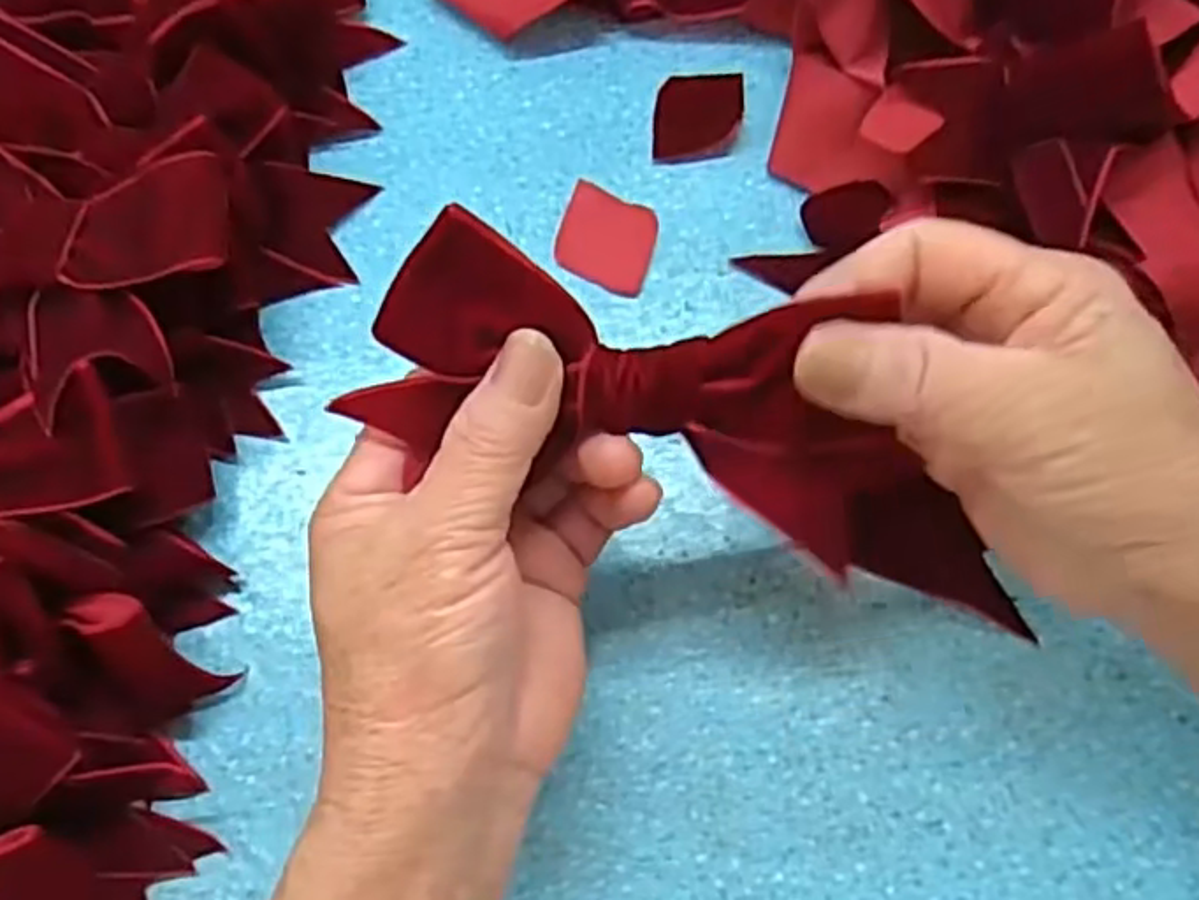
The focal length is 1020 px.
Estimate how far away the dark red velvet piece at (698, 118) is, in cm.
37.3
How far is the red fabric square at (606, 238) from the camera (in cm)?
35.8
